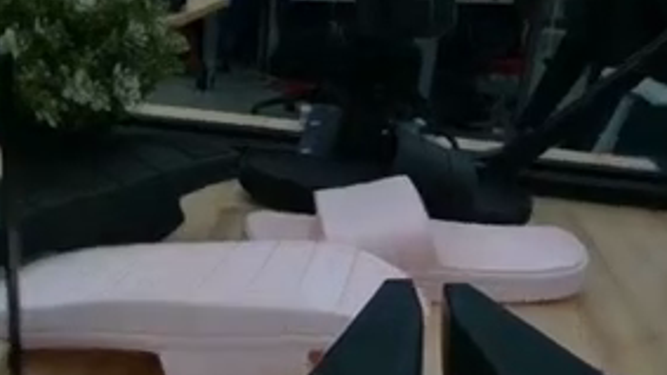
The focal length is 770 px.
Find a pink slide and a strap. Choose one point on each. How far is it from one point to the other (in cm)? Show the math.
Pink slide: at (522, 262), depth ≈ 54.5 cm
Strap: at (373, 218), depth ≈ 52.9 cm
Difference across the image ≈ 11.1 cm
Depth difference = 54.5 − 52.9 = 1.6 cm
Total distance = √(difference across the image² + depth difference²) = √(11.1² + 1.6²) = 11.2 cm
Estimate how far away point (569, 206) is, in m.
0.760
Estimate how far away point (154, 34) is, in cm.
53.7
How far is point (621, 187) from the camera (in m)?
0.787
